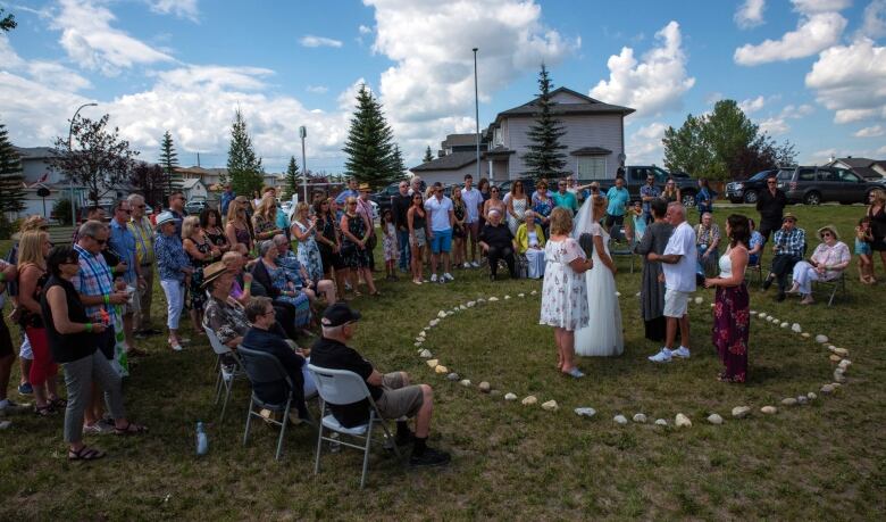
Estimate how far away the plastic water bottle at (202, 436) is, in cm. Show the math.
Endpoints: (201, 421), (202, 455)
Physical span ≈ 28.0 cm
Apparent span = sqrt((202 - 201)^2 + (455 - 421)^2) = 34 px
Focal length ≈ 570 px
Depth = focal length * physical span / apparent span = 570 * 28.0 / 34 = 469.4 cm
